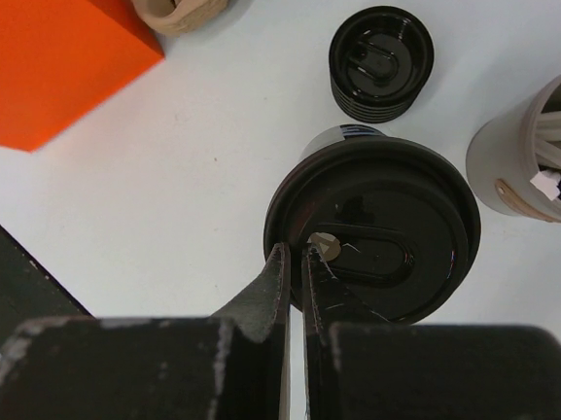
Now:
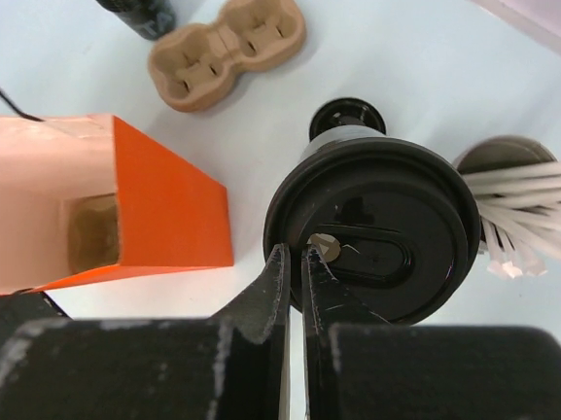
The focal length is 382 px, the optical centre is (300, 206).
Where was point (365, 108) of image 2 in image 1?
[406, 22]
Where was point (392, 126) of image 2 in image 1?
[440, 48]
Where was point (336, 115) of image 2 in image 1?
[367, 33]
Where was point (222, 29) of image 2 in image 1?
out of view
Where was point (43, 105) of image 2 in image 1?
hidden
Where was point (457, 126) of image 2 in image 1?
[528, 47]
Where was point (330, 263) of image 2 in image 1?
moved
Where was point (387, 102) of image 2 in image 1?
[434, 15]
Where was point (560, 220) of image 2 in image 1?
out of view
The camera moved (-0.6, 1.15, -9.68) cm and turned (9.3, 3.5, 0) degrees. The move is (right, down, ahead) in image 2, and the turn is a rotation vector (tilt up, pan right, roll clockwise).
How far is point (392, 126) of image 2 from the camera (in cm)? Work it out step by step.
Same point in image 1: (440, 48)
Lens distortion: small
Corrected for the turn = (440, 48) rotated by (-9.3, -3.5, 0) degrees = (408, 119)
Disparity in x = 408 - 392 = 16 px
Pixels from centre = 408 - 300 = 108 px
Depth = (focal length * move right - pixels from centre * move ahead) / disparity = (382 * (-0.6) - 108 * (-9.68)) / 16 = (-229.2 - (-1045.44)) / 16 = 816.24 / 16 = 51.0 cm
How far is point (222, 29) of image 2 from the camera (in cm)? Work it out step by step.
Same point in image 1: out of view, so can't triangulate
Depth: about 50.1 cm
